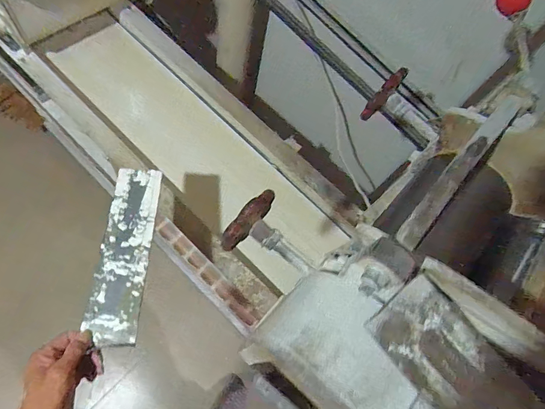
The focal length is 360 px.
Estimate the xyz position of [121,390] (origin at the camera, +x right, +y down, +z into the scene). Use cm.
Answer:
(-53.6, 66.3, 128.3)

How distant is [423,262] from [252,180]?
0.748m

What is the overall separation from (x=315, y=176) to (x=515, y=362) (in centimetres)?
62.5

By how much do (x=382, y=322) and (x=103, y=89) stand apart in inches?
37.99

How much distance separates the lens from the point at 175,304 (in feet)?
4.479

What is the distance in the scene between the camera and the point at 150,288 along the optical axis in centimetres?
137.7

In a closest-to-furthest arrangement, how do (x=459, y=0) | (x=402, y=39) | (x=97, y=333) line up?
(x=97, y=333), (x=459, y=0), (x=402, y=39)

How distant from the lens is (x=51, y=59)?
92.5 cm

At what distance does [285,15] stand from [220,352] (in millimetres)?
1132

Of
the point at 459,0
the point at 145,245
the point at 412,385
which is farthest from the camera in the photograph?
the point at 459,0

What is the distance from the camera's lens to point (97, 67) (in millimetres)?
971

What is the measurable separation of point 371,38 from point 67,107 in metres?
0.768

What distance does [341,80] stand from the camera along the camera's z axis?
1044 millimetres

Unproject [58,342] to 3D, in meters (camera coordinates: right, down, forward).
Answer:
(-0.298, 0.192, 0.500)

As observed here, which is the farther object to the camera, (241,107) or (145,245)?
(241,107)

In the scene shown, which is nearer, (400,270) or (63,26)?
(400,270)

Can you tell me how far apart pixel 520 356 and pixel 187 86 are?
977 mm

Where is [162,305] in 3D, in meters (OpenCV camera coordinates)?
(-0.419, 0.383, 1.369)

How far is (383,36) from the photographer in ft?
2.951

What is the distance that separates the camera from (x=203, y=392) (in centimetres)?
127.5

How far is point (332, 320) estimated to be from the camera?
0.319 m

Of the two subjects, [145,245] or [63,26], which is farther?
[63,26]

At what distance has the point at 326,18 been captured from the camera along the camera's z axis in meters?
0.973
